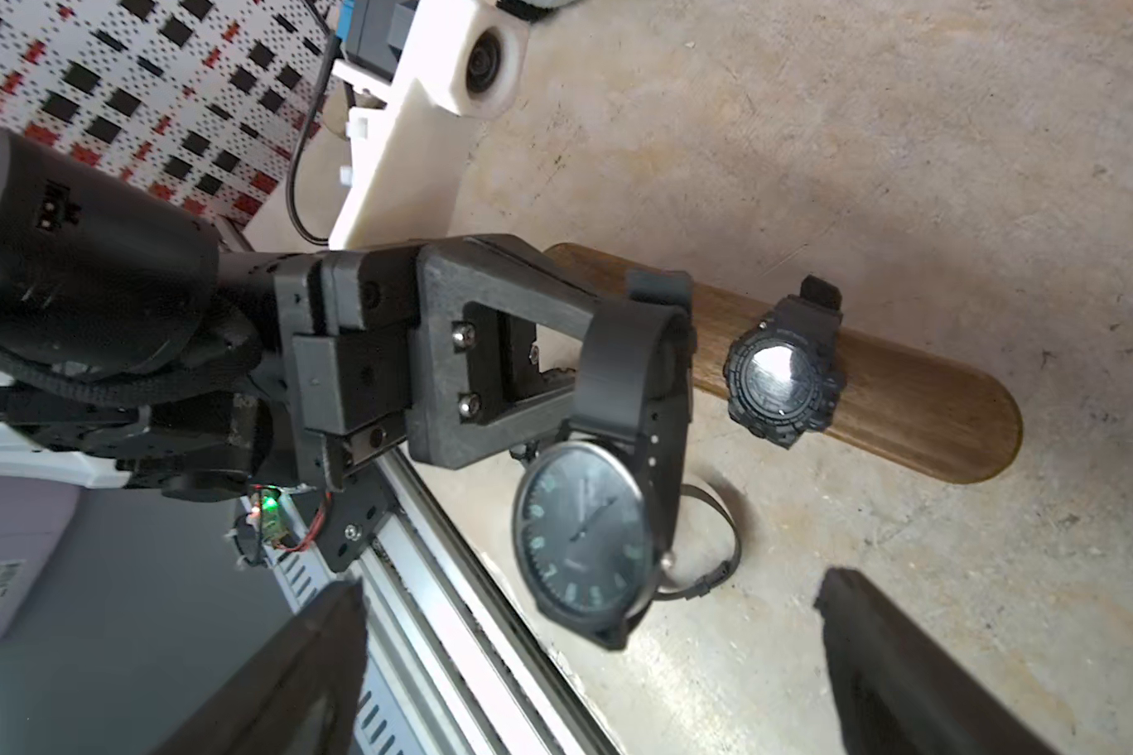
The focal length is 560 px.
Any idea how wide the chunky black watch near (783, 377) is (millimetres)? 49 millimetres
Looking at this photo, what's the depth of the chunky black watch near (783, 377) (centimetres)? 26.0 centimetres
